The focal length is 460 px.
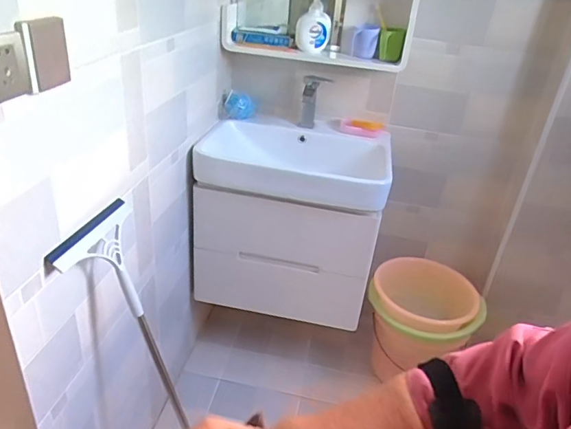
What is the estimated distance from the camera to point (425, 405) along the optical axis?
35.1 centimetres

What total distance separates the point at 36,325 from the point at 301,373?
129.6cm

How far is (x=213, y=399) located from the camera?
6.131 feet

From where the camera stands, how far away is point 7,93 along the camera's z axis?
65.8cm

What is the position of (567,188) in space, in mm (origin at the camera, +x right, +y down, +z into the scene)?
(941, -88, 1531)

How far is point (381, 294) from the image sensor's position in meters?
1.581

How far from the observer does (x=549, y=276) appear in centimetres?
177.6

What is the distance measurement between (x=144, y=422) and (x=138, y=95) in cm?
107.1

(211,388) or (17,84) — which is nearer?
(17,84)

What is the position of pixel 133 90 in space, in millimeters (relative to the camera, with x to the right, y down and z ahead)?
(-347, -283, 1061)

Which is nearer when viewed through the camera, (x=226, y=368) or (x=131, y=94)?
(x=131, y=94)

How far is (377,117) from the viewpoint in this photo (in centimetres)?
176.4

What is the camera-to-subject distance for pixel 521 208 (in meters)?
1.563

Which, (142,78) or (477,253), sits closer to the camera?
(142,78)

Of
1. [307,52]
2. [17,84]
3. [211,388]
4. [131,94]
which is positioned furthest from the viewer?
[211,388]

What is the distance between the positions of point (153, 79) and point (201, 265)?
2.405ft

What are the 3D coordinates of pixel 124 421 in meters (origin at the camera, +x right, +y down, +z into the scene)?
(-0.523, 0.671, 1.513)

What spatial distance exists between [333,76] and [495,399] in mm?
1448

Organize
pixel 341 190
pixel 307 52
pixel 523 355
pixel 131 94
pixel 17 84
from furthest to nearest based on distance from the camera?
pixel 307 52 > pixel 341 190 > pixel 131 94 > pixel 17 84 > pixel 523 355

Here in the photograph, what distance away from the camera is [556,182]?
59.54 inches

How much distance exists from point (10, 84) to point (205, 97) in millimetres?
932

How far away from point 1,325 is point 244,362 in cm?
172.0

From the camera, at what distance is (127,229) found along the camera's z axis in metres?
1.178
